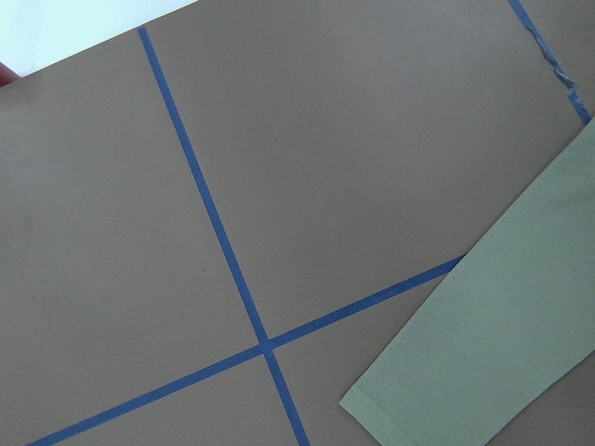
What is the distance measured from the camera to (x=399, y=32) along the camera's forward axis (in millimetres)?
490

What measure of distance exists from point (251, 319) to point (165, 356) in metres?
0.096

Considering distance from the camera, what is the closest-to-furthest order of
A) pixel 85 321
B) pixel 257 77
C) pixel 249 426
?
pixel 249 426, pixel 85 321, pixel 257 77

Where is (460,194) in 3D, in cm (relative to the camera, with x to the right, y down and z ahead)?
(17.0, -3.2, 45.3)

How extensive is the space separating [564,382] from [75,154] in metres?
0.566

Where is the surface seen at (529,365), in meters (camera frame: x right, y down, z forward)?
(0.224, 0.136, 0.418)

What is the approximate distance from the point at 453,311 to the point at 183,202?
0.305 m

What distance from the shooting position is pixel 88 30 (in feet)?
1.918

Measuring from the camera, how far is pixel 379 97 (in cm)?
47.9

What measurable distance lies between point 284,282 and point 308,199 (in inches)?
3.65

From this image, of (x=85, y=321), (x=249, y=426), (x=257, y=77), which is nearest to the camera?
(x=249, y=426)

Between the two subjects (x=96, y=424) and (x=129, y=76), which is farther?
(x=129, y=76)

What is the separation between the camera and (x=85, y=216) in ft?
1.574

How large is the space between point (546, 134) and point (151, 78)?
1.453 ft

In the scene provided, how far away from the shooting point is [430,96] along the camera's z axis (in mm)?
474

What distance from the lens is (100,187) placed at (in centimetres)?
48.4

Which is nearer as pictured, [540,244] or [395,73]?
[540,244]

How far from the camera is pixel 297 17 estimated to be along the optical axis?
1.651ft

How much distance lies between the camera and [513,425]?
1.345 ft

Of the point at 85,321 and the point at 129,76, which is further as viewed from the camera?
the point at 129,76

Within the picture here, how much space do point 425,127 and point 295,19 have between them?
19.8 centimetres

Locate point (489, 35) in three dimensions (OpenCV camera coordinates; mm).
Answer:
(214, -212, 481)

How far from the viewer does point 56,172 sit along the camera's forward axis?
19.35 inches
